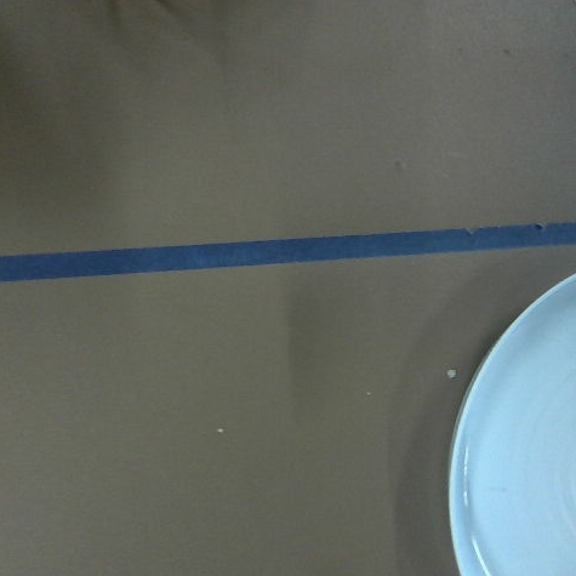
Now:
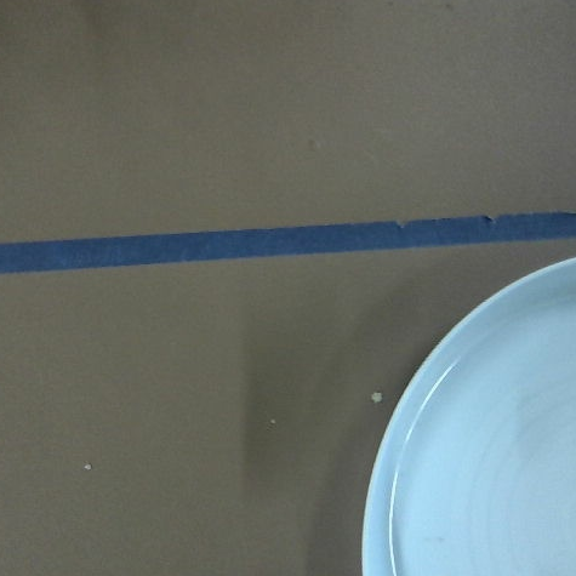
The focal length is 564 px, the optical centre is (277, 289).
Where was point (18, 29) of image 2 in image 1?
[161, 71]
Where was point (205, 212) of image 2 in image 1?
[313, 221]
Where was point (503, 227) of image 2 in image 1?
[552, 233]
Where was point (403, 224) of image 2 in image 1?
[471, 231]
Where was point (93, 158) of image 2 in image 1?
[223, 177]
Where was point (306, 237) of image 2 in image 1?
[393, 241]
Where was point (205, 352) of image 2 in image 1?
[314, 336]
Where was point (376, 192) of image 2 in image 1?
[449, 204]
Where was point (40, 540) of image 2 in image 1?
[184, 490]
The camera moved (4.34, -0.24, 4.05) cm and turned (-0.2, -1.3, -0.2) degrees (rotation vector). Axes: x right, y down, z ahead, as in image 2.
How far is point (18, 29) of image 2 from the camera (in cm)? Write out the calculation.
In image 1: (161, 71)
Lens distortion: small
With the camera's turn undone = (161, 71) rotated by (0.2, 1.3, 0.2) degrees = (175, 69)
Disparity in x = 175 - 18 = 157 px
Pixels from centre = 175 - 277 = -102 px
Depth = (focal length * move right - pixels from centre * move ahead) / disparity = (564 * 4.34 - (-102) * 4.05) / 157 = (2447.76 - (-413.1)) / 157 = 2860.86 / 157 = 18.2 cm
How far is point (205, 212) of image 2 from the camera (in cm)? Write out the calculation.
In image 1: (313, 221)
Lens distortion: small
With the camera's turn undone = (313, 221) rotated by (0.2, 1.3, 0.2) degrees = (326, 219)
Disparity in x = 326 - 205 = 121 px
Pixels from centre = 326 - 277 = 49 px
Depth = (focal length * move right - pixels from centre * move ahead) / disparity = (564 * 4.34 - 49 * 4.05) / 121 = (2447.76 - 198.45) / 121 = 2249.31 / 121 = 18.6 cm
